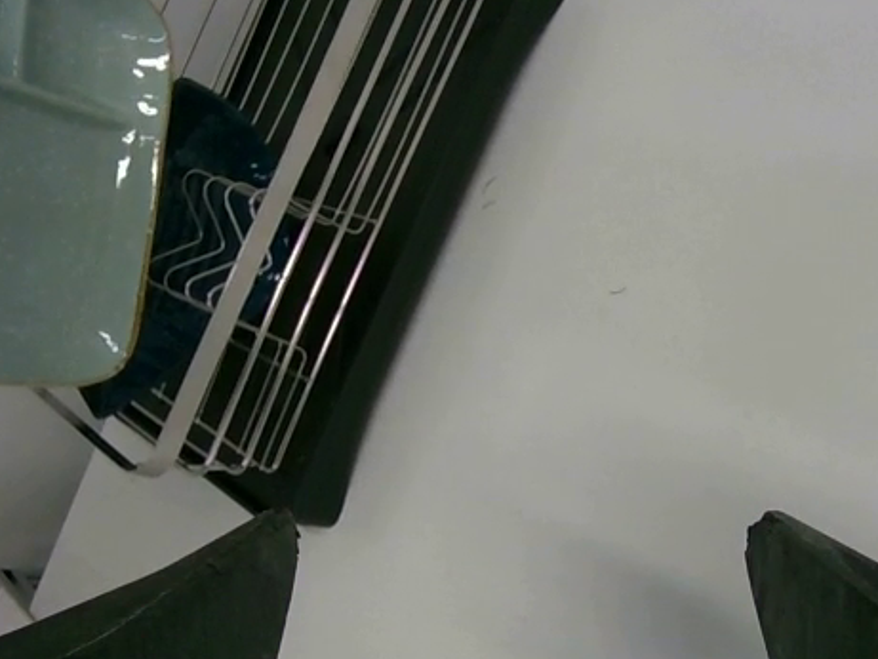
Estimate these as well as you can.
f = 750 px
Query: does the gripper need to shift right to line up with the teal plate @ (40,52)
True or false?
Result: false
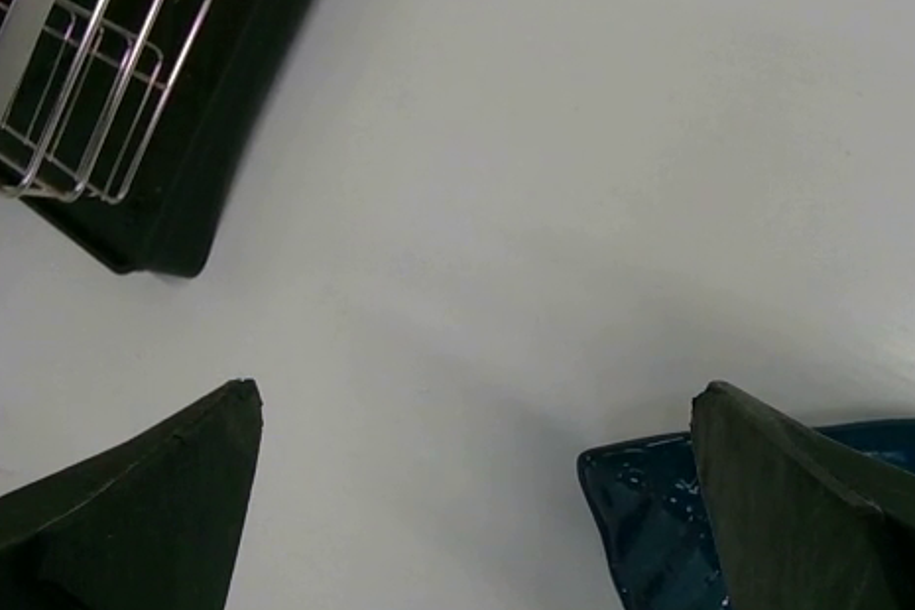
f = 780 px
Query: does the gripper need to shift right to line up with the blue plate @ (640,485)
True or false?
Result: true
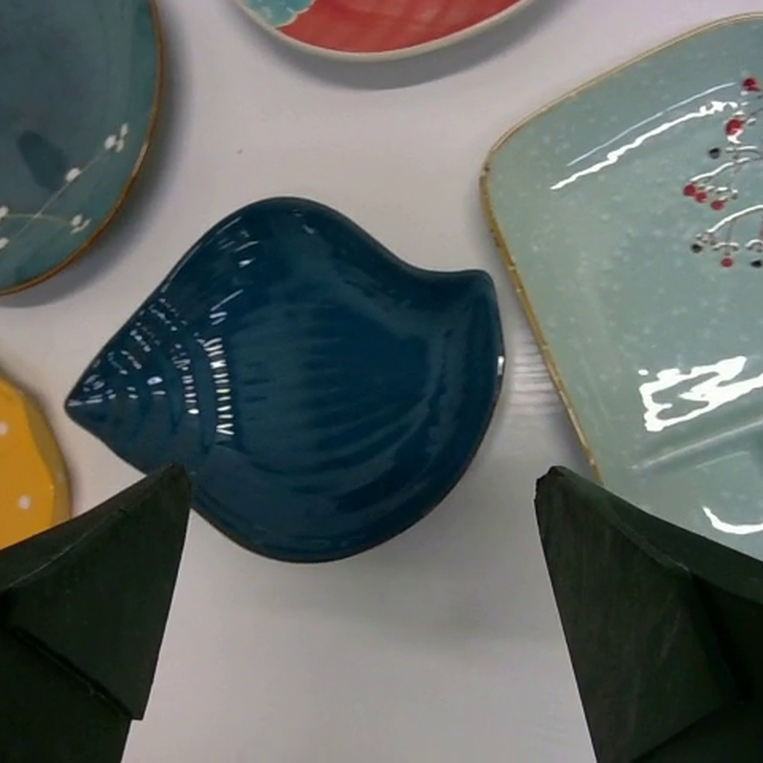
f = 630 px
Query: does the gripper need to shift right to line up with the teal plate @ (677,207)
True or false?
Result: true
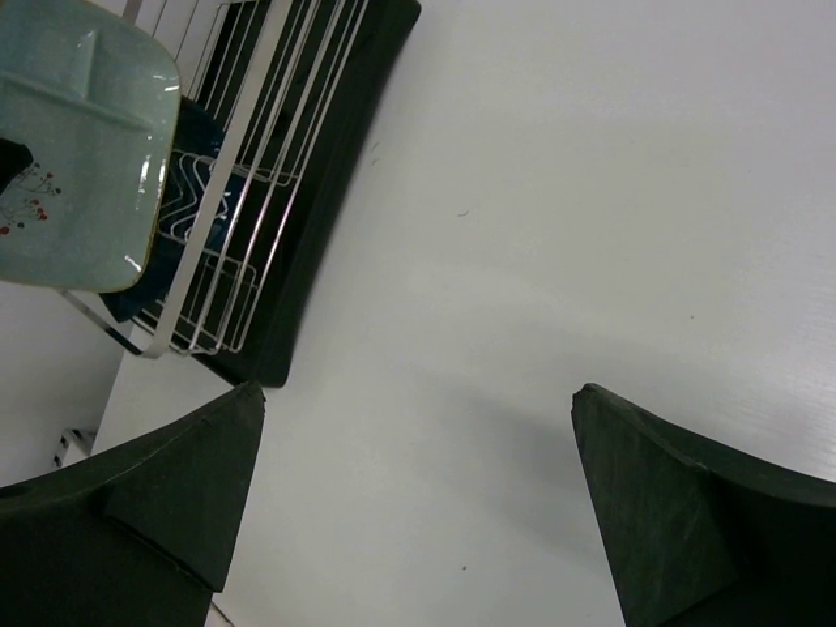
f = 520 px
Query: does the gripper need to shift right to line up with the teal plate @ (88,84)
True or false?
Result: false
